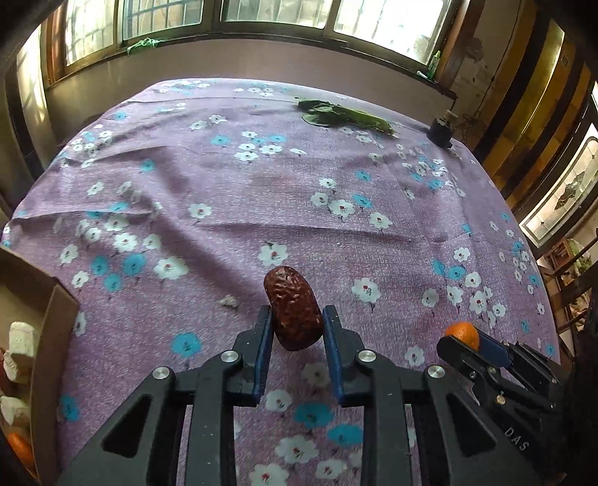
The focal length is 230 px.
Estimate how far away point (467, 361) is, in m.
0.109
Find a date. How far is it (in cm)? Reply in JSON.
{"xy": [298, 326], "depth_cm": 10.5}
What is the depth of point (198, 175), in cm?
21.7
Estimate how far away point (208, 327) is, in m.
0.143
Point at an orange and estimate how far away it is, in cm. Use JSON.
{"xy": [464, 329], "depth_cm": 13.2}
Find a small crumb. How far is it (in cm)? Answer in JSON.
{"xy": [229, 301], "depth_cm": 15.3}
